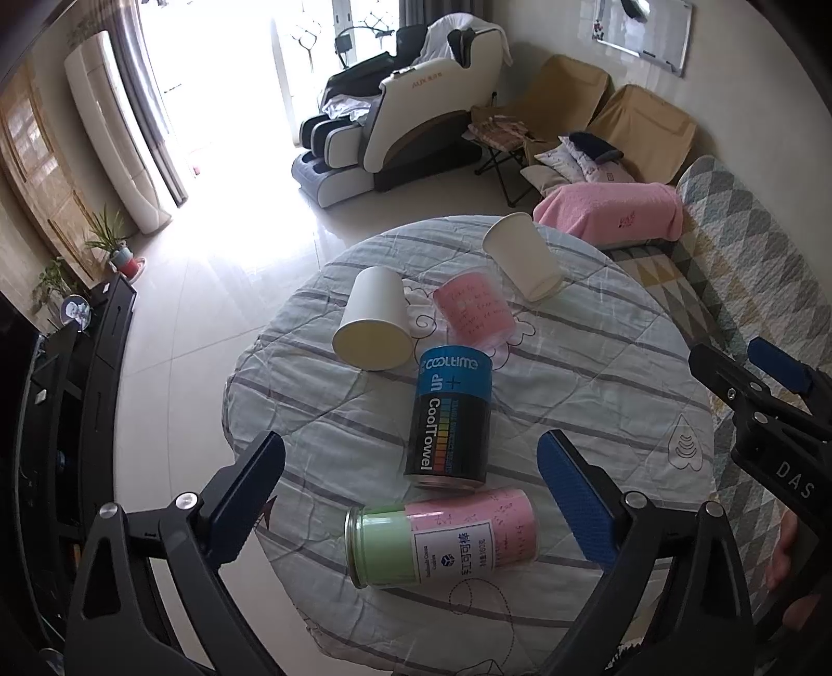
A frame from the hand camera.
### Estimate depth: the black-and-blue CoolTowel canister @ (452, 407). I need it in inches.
9.1

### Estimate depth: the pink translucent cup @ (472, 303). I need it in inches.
11.5

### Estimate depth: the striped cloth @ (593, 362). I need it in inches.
12.3

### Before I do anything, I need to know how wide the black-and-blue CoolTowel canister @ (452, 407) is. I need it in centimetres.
6.0

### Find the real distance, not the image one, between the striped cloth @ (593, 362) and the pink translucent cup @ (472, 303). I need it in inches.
6.2

